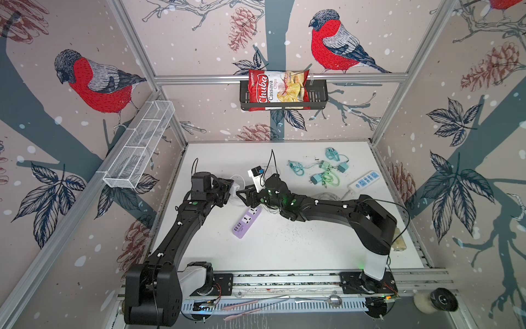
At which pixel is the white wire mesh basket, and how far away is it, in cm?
(129, 165), 73.0 cm
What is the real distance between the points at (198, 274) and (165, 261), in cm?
21.9
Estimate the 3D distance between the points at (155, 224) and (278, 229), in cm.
58.7
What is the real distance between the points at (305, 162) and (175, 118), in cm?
78.8
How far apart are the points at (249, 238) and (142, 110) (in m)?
0.730
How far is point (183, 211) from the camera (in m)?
0.580
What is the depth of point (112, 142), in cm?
73.0
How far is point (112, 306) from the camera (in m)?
0.701
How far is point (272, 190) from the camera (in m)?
0.646
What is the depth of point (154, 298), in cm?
41.3
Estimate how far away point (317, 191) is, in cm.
104.0
